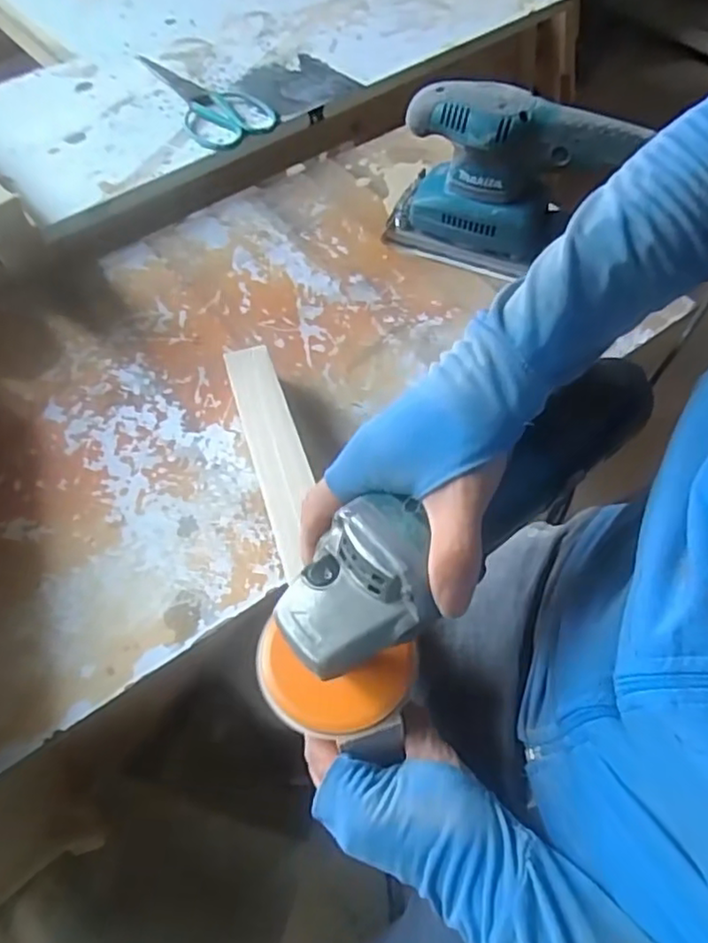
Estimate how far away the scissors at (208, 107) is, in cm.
78.3
